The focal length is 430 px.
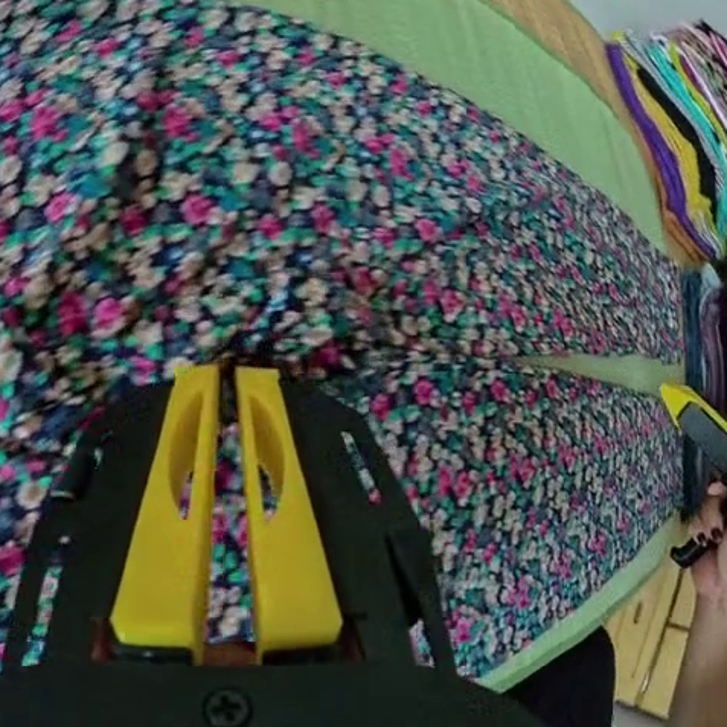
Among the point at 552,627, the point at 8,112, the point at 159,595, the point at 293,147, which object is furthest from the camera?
the point at 552,627

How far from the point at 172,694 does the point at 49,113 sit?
0.869 ft

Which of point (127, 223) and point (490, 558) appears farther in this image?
point (490, 558)

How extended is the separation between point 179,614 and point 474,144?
0.410 meters

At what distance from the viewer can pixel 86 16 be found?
7.16 inches

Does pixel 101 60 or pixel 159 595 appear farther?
pixel 101 60

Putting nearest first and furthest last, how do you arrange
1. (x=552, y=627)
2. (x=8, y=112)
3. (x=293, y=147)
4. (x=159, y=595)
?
(x=159, y=595) → (x=8, y=112) → (x=293, y=147) → (x=552, y=627)

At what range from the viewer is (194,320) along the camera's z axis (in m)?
0.194

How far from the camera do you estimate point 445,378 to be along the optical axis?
311 mm

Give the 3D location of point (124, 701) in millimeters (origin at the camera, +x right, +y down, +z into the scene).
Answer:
(-27, 44, 38)

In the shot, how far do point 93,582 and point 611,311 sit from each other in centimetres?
56.4

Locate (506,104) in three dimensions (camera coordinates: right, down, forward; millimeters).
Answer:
(169, -271, 419)

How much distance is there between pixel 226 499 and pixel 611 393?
45.3 centimetres

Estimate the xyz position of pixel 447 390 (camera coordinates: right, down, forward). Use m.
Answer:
(0.060, 0.018, 0.310)

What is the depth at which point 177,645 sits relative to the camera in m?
0.054

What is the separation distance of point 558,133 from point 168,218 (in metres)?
0.494

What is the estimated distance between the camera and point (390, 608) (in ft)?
0.221

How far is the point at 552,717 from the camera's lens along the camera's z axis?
0.396m

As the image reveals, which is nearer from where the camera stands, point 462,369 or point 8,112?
point 8,112

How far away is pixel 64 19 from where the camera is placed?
6.86 inches

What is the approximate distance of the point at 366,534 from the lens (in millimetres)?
80

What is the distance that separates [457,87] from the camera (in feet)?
1.216

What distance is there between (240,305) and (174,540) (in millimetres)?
152
